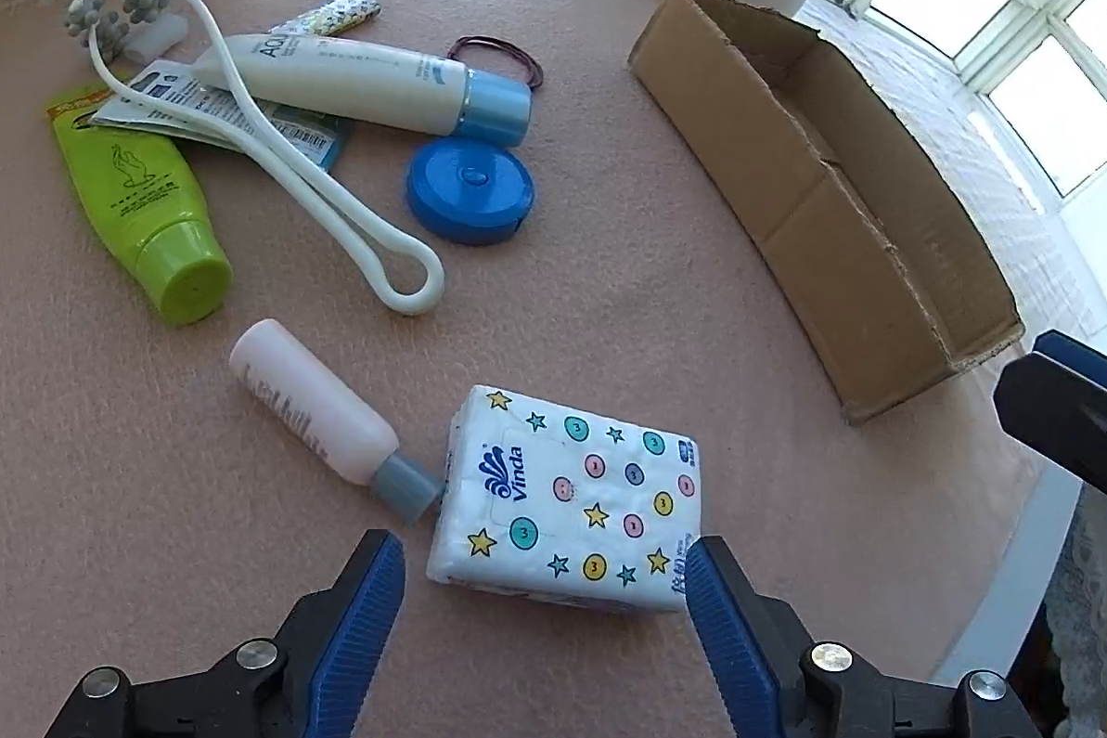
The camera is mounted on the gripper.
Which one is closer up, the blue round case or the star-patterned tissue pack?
The star-patterned tissue pack
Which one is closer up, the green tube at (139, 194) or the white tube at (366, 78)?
The green tube
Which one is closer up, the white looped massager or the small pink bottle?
The small pink bottle
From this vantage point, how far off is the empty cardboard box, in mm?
226 mm
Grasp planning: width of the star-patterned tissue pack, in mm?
53 mm
